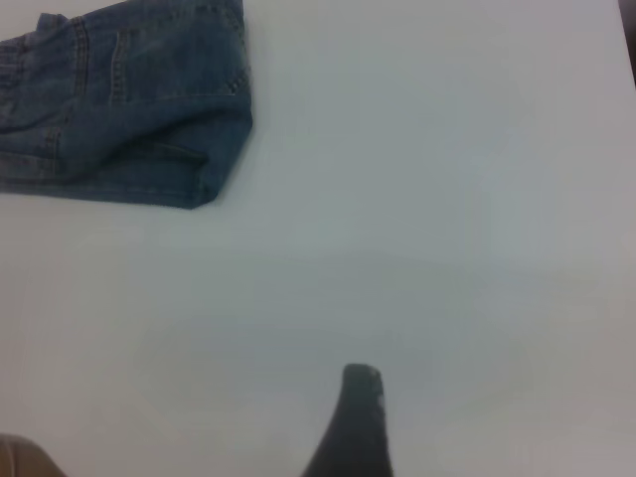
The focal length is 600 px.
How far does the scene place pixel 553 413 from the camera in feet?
1.369

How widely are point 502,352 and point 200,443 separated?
22.5cm

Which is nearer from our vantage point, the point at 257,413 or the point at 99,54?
the point at 257,413

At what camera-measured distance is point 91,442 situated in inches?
16.79

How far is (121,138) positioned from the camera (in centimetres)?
53.1

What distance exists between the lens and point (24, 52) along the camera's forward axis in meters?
0.598

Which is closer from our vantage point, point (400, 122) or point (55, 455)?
point (55, 455)

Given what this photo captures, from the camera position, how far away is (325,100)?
1.939ft

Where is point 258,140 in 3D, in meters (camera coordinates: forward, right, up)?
(0.569, -0.051, 0.097)

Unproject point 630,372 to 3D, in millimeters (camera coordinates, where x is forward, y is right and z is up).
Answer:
(428, 223, -90)

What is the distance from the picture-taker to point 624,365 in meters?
0.431

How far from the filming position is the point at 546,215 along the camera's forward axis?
0.501 m

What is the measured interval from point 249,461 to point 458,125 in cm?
34.6

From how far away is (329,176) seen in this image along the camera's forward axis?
0.541m

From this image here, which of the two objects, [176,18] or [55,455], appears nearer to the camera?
[55,455]

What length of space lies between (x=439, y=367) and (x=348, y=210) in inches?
6.12

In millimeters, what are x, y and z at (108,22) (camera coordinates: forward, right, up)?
(619, -207, 225)

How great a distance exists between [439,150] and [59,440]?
0.386m

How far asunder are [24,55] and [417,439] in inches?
20.02

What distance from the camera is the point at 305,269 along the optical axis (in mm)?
491

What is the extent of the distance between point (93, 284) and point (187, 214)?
96 mm
